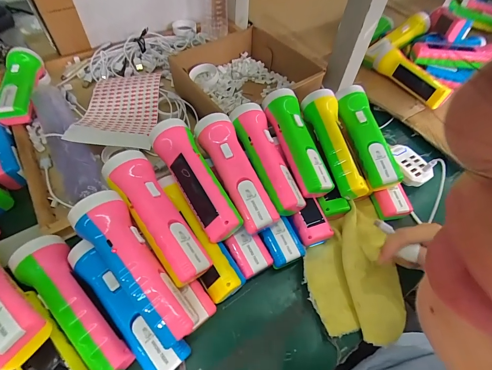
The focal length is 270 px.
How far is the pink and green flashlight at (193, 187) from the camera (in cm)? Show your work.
Opposite edges: (160, 122), (231, 235)
Actual size ≈ 16.3 cm
Apparent size = √((231 - 160)² + (235 - 122)²) = 133 px
Distance = focal length · actual size / apparent size = 270 · 16.3 / 133 = 33.1 cm
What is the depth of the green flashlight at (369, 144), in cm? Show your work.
Opposite edges: (346, 88), (387, 187)
Actual size ≈ 15.6 cm
Apparent size = √((387 - 346)² + (187 - 88)²) = 107 px
Distance = focal length · actual size / apparent size = 270 · 15.6 / 107 = 39.4 cm
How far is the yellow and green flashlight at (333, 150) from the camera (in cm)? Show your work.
Opposite edges: (314, 91), (353, 199)
Actual size ≈ 16.1 cm
Apparent size = √((353 - 314)² + (199 - 91)²) = 115 px
Distance = focal length · actual size / apparent size = 270 · 16.1 / 115 = 37.8 cm
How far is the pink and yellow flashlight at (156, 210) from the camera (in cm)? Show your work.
Opposite edges: (116, 153), (200, 276)
Actual size ≈ 16.5 cm
Apparent size = √((200 - 116)² + (276 - 153)²) = 149 px
Distance = focal length · actual size / apparent size = 270 · 16.5 / 149 = 29.9 cm
